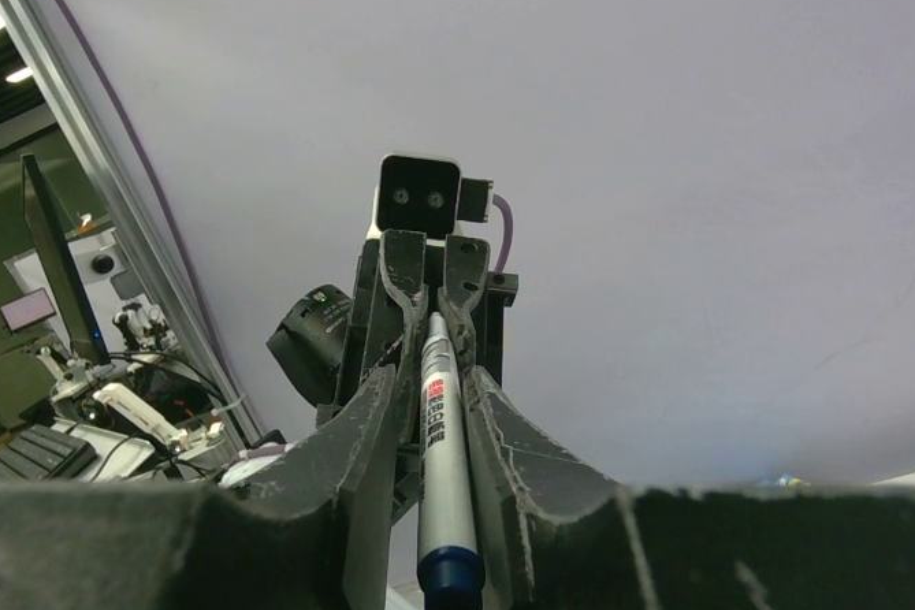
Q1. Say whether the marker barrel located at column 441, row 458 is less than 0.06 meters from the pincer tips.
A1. yes

